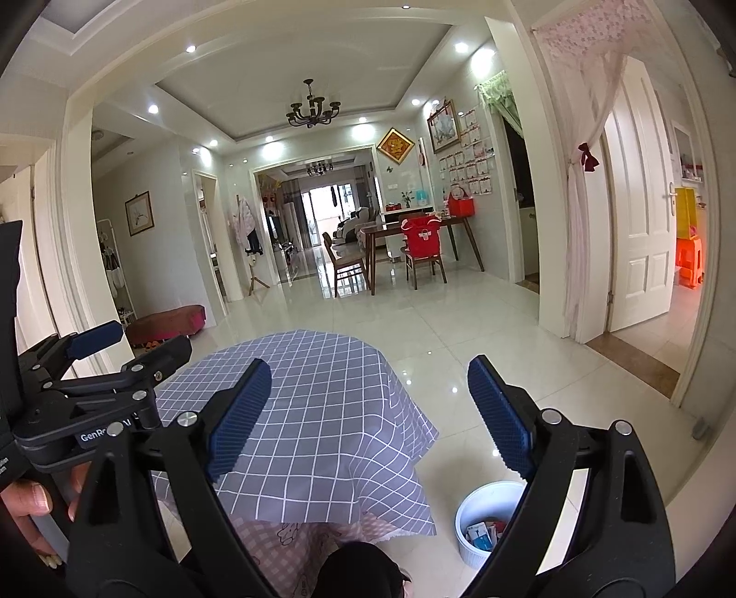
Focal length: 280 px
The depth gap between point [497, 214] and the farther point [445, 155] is 0.9 metres.
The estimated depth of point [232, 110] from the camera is 2.8 metres.
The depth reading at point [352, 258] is 3.4 metres.
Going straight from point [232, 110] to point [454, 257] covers 3.7 metres.
